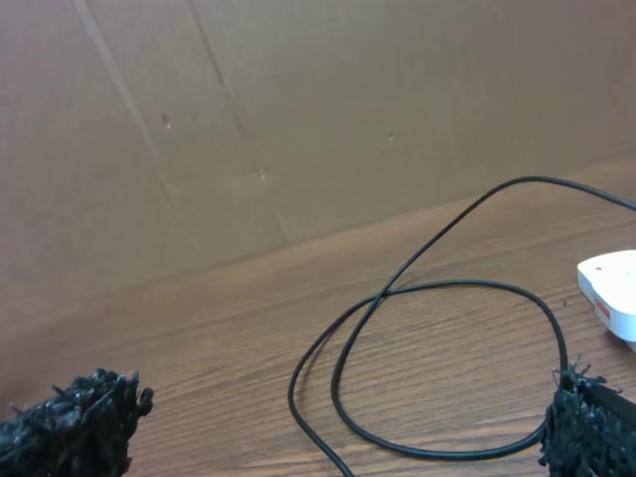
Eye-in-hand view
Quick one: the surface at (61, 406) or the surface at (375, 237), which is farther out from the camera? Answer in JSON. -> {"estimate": "surface at (375, 237)"}
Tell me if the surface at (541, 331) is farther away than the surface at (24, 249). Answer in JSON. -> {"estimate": false}
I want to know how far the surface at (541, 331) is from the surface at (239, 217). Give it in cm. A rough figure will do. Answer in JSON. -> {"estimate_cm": 46}
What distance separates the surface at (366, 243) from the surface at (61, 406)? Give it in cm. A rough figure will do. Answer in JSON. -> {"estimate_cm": 52}
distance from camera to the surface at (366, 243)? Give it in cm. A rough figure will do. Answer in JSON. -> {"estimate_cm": 59}
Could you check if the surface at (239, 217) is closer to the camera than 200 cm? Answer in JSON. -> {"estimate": true}
